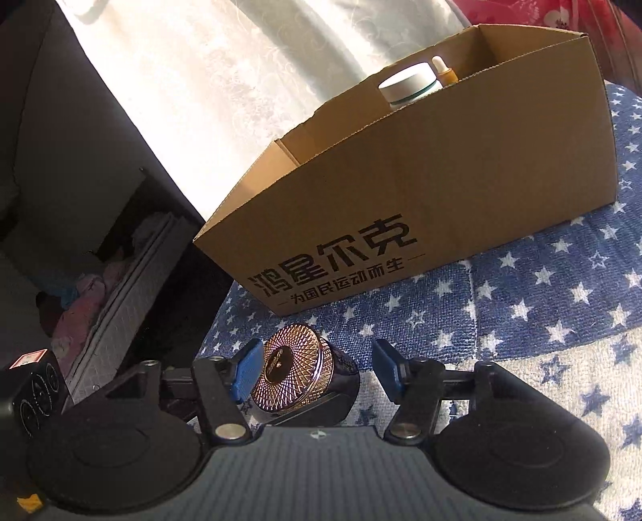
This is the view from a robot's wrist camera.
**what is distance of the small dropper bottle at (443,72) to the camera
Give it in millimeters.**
236

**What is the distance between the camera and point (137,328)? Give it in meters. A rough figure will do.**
1.61

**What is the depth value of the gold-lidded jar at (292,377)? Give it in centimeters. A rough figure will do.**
13

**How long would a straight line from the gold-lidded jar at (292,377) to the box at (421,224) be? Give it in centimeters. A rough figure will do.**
11

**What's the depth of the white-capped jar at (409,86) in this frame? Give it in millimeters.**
195

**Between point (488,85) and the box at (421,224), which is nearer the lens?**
point (488,85)

